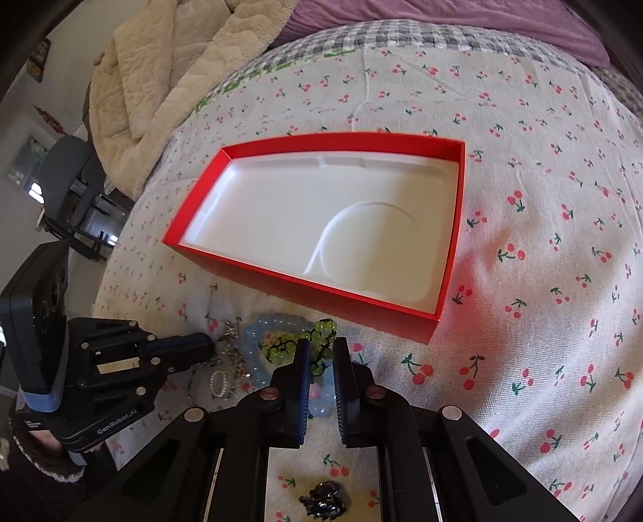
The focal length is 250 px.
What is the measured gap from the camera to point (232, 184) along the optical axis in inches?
6.74

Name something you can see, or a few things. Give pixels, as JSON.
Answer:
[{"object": "green bead bracelet", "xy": [289, 341]}]

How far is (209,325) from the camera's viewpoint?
17.8 cm

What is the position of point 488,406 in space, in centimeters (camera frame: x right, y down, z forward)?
(7.4, 5.6, 8.2)

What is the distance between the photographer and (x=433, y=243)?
101mm

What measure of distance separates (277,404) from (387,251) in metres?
0.080

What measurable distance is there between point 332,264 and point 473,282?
79 millimetres

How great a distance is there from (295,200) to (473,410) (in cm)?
14.8

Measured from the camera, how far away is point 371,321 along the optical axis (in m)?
0.113

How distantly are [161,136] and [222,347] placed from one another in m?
0.507

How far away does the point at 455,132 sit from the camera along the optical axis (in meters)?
0.150

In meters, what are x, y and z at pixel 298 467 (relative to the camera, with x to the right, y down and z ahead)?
(-0.014, 0.112, 0.118)

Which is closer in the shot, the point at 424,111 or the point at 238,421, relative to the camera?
the point at 238,421

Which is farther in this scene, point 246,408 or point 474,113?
point 474,113

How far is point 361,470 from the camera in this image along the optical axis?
0.343 feet

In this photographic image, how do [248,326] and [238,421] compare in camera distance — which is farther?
[248,326]

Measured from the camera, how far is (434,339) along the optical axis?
119 millimetres

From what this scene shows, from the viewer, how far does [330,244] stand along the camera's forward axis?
0.406 ft
